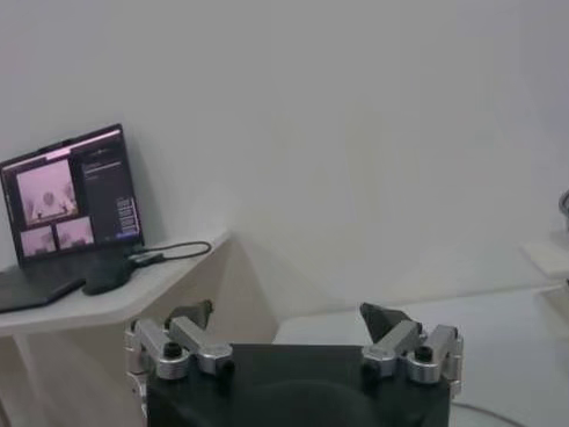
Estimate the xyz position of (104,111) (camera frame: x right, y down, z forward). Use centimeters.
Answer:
(-37.2, -21.0, 77.6)

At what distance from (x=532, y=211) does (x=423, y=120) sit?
0.230 meters

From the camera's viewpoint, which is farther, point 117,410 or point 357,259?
point 117,410

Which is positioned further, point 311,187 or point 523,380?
point 311,187

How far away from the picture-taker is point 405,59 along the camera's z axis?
62.4 centimetres

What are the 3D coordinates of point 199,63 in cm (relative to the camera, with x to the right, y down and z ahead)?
(-15.8, -28.0, 70.6)

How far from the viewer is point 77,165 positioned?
31.08 inches

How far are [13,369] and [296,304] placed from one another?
0.809 m

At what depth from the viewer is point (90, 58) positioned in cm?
75.7

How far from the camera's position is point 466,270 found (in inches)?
26.41

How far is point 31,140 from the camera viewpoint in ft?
2.735

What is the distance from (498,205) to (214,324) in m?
0.594

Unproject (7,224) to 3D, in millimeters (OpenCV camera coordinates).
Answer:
(-672, 27, 896)

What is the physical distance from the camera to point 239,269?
0.779 m

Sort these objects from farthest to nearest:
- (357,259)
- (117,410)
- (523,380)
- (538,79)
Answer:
(117,410) → (357,259) → (538,79) → (523,380)

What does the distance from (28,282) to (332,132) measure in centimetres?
60.8

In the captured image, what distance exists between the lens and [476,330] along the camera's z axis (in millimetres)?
575

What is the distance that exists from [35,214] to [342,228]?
676 millimetres

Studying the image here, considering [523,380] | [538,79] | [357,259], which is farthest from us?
[357,259]

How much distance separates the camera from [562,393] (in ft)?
1.394

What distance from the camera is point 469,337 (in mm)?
562

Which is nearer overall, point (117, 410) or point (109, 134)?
point (109, 134)

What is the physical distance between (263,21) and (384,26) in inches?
8.07
